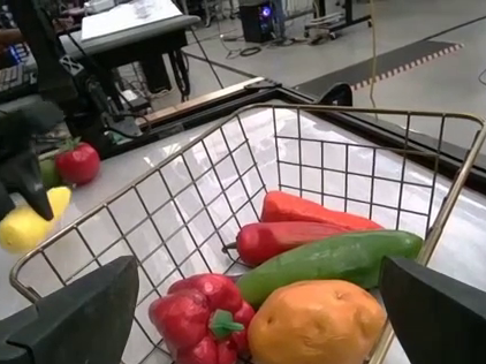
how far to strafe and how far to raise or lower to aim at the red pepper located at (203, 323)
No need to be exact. left 1in, down 4in
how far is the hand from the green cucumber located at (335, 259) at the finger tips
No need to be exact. about 8in
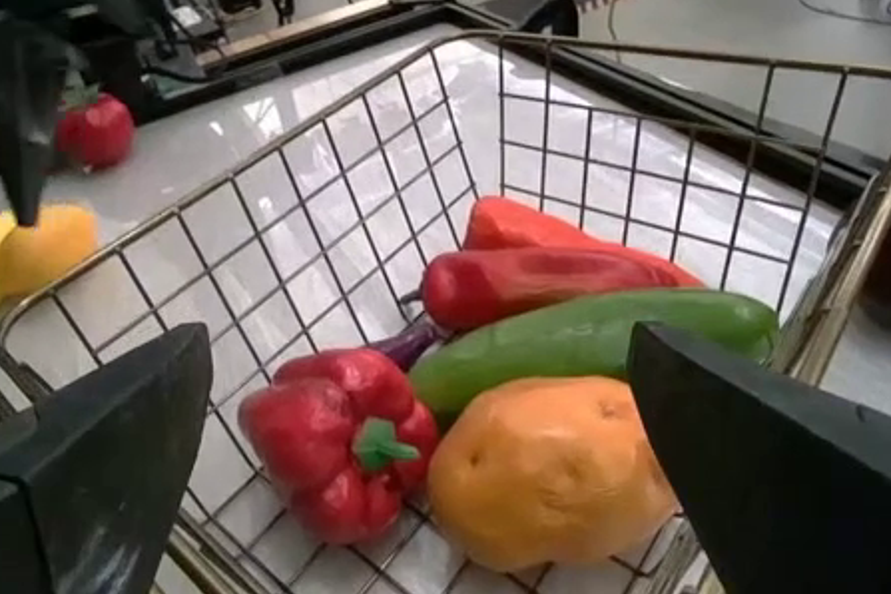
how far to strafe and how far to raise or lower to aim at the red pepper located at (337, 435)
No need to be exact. left 1in, down 4in
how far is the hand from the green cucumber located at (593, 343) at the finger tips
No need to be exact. about 8in
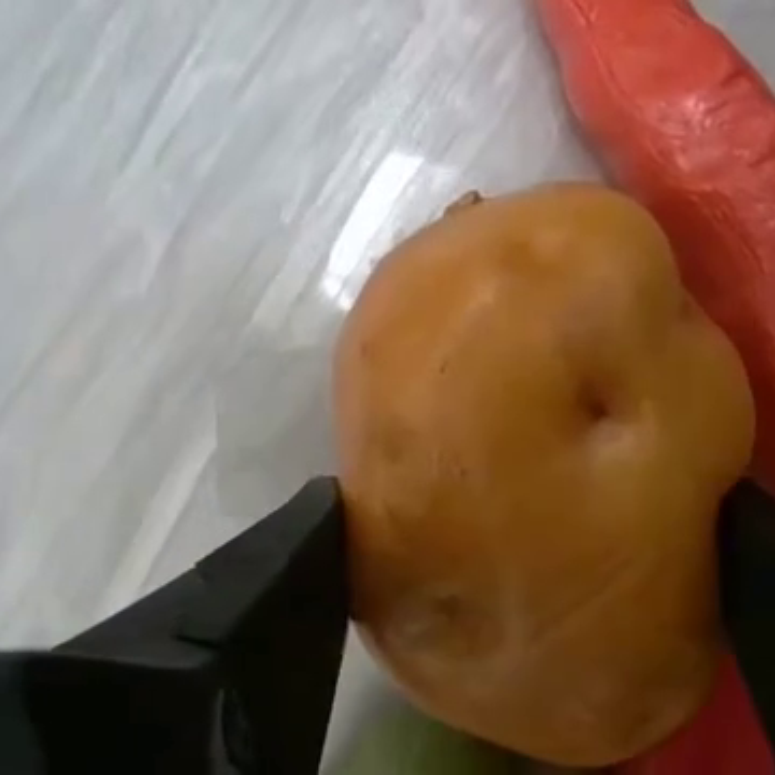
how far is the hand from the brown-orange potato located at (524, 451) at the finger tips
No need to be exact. about 1in
